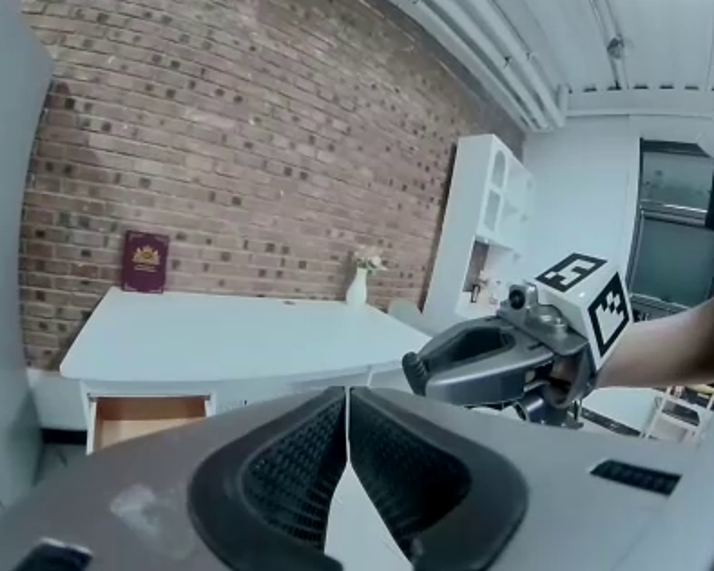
Seen from the camera, which is farther off, the red book at pixel <144, 261> or the point at <350, 169>? Use a full sentence.
From the camera's viewpoint, the farther of the red book at pixel <144, 261> and the point at <350, 169> is the point at <350, 169>.
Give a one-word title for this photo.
Workspace
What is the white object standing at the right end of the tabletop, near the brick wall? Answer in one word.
Vase
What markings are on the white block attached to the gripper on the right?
It has black and white square marker patterns on its faces.
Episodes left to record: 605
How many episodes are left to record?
605 episodes
How long would a straight line from the point at <198, 17> to the red book at pixel <144, 261> be (cm)? Use a full sentence.
The distance of the point at <198, 17> from the red book at pixel <144, 261> is about 99.3 cm.
